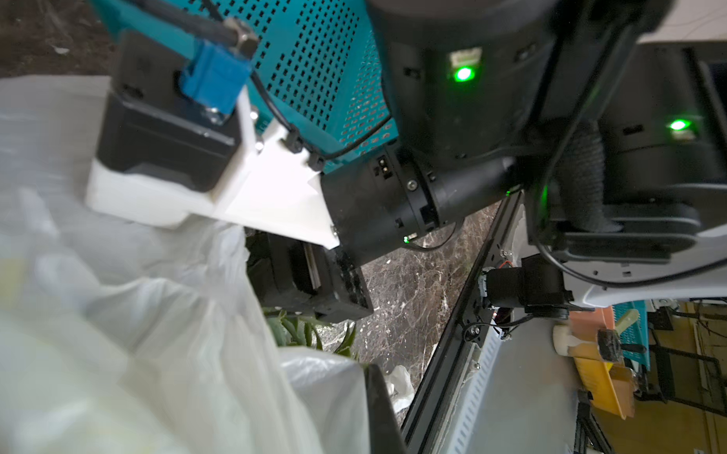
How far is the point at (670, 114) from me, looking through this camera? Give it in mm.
About 106 millimetres.
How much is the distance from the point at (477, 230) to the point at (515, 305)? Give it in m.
About 0.14 metres.
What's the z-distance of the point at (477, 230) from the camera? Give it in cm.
About 51 centimetres.
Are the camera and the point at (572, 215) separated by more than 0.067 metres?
Yes.
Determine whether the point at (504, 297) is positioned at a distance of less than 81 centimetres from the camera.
Yes.
